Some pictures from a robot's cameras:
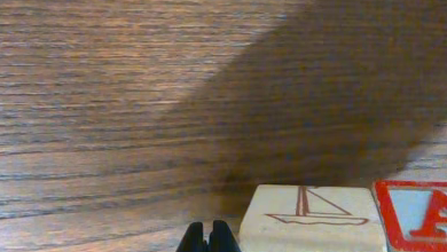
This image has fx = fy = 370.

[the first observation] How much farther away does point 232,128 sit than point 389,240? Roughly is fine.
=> 1 in
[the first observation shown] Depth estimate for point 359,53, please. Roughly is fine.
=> 4 in
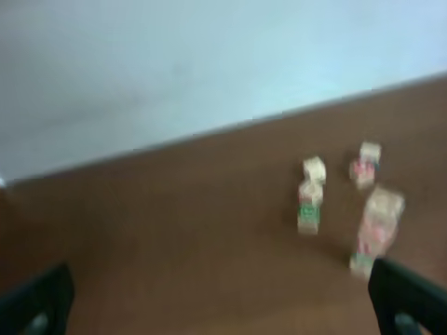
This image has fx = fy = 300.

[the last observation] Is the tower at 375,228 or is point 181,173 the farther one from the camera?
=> point 181,173
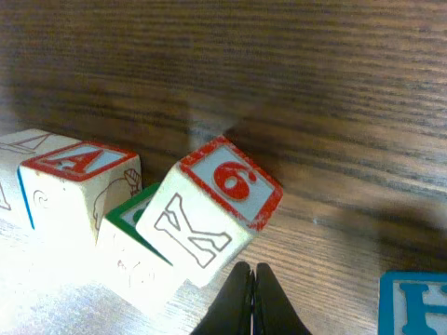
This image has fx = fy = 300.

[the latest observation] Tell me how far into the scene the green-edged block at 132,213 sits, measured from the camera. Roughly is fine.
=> 4 in
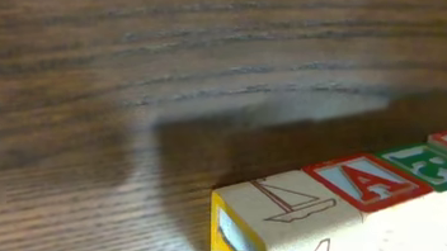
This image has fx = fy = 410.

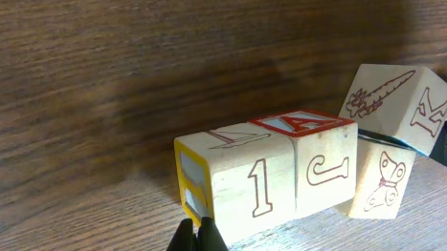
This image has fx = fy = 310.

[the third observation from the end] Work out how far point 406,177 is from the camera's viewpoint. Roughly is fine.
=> 3 in
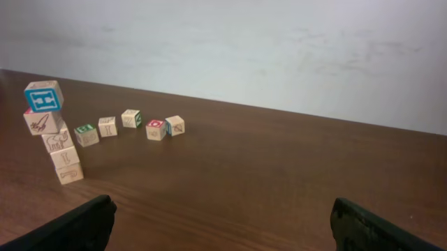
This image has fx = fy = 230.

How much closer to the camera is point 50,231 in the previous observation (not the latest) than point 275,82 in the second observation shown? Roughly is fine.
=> 22 in
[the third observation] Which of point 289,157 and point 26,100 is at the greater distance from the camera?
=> point 26,100
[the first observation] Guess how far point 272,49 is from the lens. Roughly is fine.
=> 4 in
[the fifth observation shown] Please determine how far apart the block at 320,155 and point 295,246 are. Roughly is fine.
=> 3 in
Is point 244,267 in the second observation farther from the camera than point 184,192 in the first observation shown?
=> yes
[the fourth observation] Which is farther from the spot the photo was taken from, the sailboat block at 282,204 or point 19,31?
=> the sailboat block at 282,204
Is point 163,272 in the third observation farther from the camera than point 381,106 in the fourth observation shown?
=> no
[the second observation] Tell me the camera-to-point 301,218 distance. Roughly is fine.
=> 19 in
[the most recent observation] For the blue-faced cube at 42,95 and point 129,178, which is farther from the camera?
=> point 129,178
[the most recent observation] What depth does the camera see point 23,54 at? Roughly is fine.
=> 31 in
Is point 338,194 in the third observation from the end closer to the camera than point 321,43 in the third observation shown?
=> no
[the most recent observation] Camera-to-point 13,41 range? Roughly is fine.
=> 30 in
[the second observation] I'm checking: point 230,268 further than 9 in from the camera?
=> yes
